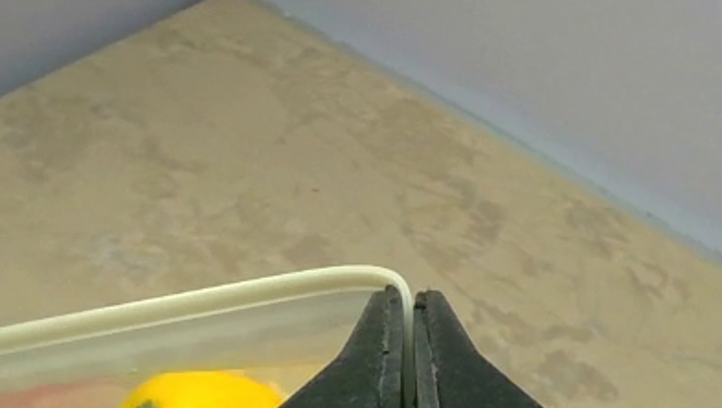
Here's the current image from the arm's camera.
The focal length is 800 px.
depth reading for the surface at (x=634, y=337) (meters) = 0.638
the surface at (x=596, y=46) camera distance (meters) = 0.705
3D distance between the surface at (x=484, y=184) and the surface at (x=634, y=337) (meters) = 0.197
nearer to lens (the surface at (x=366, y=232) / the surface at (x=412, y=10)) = surface at (x=366, y=232)
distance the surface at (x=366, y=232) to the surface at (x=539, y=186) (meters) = 0.180
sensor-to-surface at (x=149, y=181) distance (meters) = 0.712
